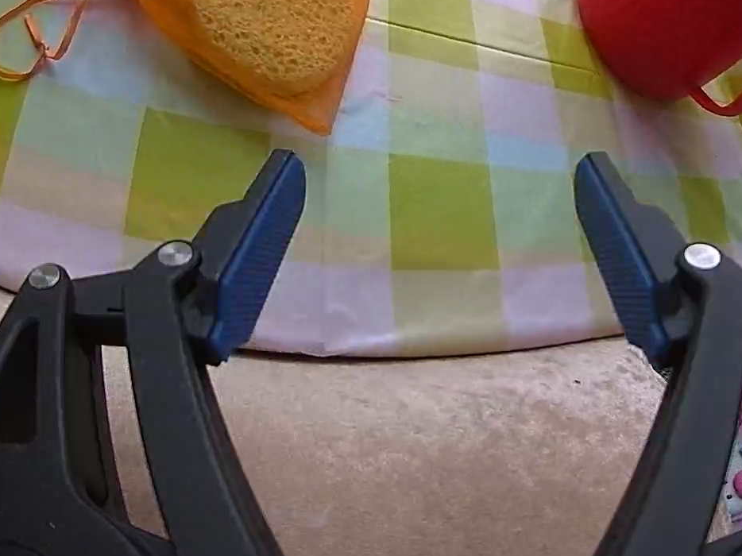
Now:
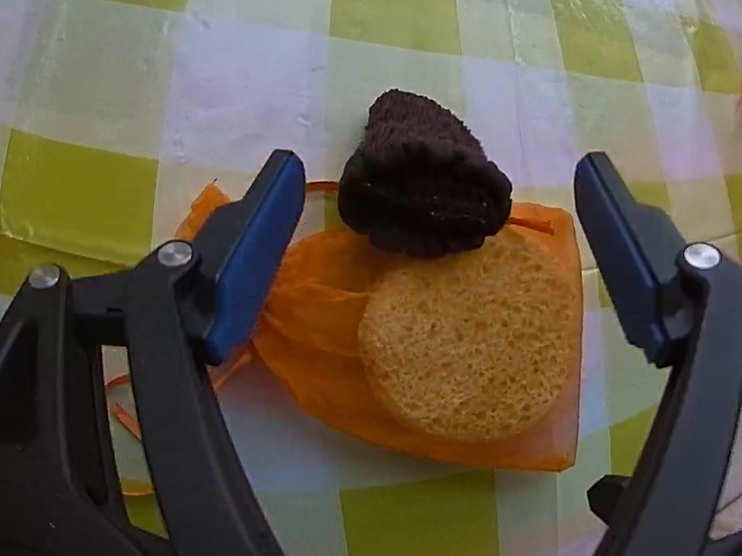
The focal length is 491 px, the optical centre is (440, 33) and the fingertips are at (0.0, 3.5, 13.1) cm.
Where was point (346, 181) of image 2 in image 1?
out of view
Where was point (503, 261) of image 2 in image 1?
out of view
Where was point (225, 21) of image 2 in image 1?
out of view
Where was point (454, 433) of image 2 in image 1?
[232, 52]
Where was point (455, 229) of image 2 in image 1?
out of view
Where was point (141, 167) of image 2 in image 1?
out of view
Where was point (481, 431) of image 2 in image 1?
[253, 62]
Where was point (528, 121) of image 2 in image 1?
out of view
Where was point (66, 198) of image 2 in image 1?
out of view
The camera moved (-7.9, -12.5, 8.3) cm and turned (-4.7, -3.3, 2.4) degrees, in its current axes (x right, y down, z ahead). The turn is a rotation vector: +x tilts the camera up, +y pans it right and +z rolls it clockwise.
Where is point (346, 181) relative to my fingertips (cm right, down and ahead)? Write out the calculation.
In image 1: out of view, so can't triangulate
Depth by eye ≈ 13.1 cm
Right of the camera ≈ -2.6 cm
Down from the camera ≈ 4.1 cm
Offset = (right, down, depth) − fingertips = (-2.6, 4.1, 13.1) − (0.0, 3.5, 13.1) = (-2.6, 0.6, 0.0) cm
Between the fingers? maybe
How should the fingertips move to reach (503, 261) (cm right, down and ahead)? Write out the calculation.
In image 1: out of view, so can't triangulate
Depth by eye ≈ 14.7 cm
Right of the camera ≈ 2.0 cm
Down from the camera ≈ 7.5 cm
Offset = (right, down, depth) − fingertips = (2.0, 7.5, 14.7) − (0.0, 3.5, 13.1) = (2.0, 4.0, 1.6) cm
Between the fingers? no
